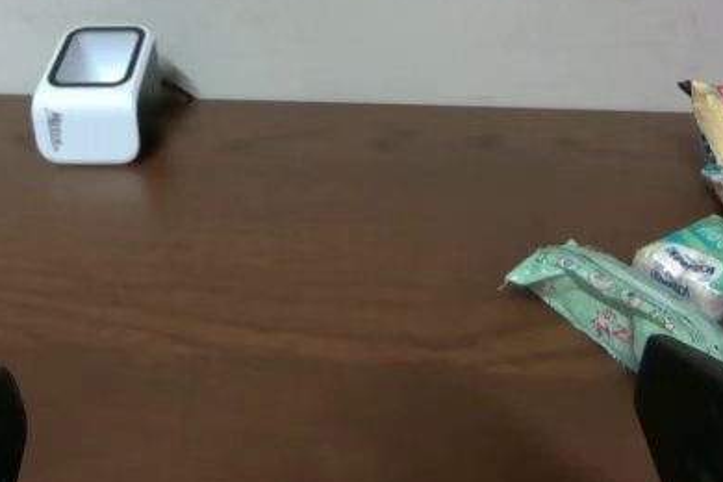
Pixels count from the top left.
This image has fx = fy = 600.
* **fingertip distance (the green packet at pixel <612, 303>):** 0.257 m
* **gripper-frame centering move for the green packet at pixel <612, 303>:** 0.149 m right, 0.107 m down
